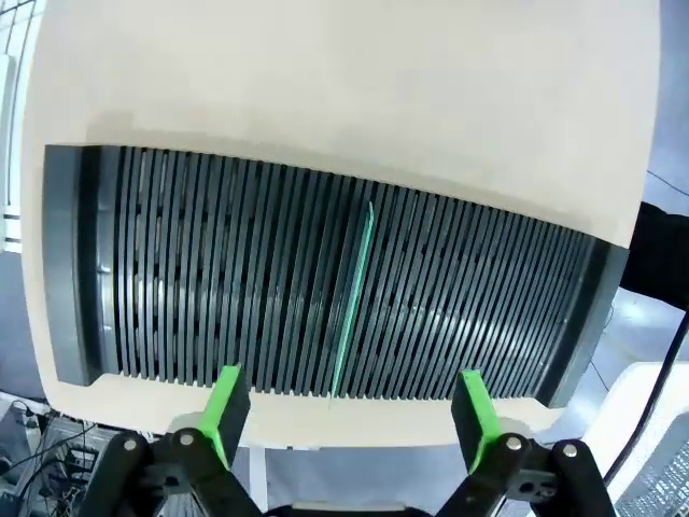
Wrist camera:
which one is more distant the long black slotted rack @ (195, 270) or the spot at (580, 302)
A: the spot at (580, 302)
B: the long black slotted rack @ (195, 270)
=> A
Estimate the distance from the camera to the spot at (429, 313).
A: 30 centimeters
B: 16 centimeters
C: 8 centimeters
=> A
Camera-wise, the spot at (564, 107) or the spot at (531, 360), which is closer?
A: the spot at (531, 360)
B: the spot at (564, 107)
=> B
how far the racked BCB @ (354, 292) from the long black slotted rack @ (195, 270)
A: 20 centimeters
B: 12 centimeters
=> B
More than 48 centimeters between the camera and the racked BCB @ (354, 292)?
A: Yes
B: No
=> B
